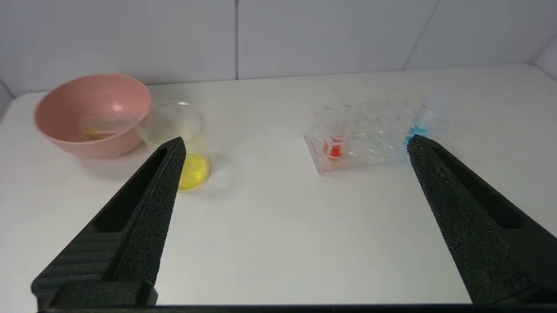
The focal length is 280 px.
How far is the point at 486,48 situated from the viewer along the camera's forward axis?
2.205ft

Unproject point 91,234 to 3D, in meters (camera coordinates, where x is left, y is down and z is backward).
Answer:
(0.046, 0.020, -0.070)

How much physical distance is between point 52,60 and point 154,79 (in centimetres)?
16.0

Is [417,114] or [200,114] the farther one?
[417,114]

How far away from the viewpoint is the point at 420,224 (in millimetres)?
419

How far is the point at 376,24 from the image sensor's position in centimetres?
55.2

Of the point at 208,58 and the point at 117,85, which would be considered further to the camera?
the point at 208,58

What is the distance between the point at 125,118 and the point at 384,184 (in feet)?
1.456

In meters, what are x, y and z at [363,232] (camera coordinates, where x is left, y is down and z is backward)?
(-0.126, 0.113, -0.402)

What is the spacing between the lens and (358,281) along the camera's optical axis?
1.174ft

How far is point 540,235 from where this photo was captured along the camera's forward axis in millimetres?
70

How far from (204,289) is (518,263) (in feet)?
1.098

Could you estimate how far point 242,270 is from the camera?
353mm

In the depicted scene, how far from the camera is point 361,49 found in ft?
1.942

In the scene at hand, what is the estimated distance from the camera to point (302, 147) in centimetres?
49.2

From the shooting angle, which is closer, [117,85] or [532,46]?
[117,85]

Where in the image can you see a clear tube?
(109,125)

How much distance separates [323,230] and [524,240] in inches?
13.45
